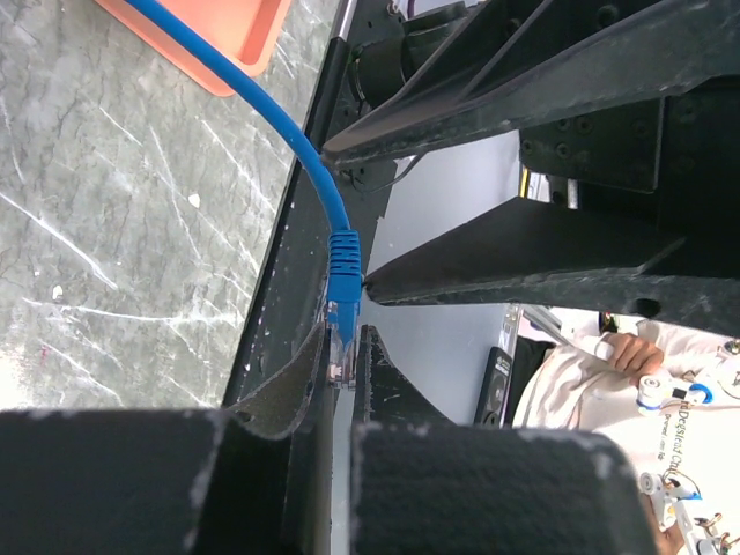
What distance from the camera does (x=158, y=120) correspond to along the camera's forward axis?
301 mm

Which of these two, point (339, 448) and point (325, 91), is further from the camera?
point (325, 91)

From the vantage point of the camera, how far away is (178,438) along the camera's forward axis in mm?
33

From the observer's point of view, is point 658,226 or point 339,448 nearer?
point 339,448

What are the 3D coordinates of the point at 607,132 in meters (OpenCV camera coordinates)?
(0.072, -0.045, 0.136)

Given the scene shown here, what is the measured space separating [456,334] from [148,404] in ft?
1.429

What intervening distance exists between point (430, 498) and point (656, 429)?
1.209 meters

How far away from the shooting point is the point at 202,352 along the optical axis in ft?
1.107

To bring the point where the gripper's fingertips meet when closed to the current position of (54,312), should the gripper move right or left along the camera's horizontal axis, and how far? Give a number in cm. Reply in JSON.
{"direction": "left", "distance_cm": 17.6}

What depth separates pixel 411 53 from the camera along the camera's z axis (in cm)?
39.7

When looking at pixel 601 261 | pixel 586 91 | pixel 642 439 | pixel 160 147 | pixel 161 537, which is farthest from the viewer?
pixel 642 439

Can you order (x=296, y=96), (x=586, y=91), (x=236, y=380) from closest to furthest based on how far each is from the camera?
(x=586, y=91)
(x=236, y=380)
(x=296, y=96)

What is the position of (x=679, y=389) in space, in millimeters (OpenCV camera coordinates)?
(694, 242, 999)

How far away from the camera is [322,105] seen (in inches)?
16.29

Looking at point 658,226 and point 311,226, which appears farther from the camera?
point 311,226

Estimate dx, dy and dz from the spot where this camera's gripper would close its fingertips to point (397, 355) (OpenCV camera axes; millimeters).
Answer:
(40, 70, 381)

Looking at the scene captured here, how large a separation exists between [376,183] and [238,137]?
0.544ft

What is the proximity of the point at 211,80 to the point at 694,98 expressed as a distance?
299 mm

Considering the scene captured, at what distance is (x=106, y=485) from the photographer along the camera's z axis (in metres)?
0.031

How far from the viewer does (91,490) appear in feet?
0.100

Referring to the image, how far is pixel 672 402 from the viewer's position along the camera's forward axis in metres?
1.004

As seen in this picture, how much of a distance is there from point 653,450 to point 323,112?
103.8 cm

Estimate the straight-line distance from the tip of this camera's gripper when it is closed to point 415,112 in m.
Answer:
0.072

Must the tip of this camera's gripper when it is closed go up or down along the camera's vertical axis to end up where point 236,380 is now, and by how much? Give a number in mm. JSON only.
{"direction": "down", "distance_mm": 63}

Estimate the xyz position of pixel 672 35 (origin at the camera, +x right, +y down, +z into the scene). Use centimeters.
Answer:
(6.0, -4.8, 8.8)

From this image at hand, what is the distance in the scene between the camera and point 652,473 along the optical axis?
985 millimetres

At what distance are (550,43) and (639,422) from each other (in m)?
1.134
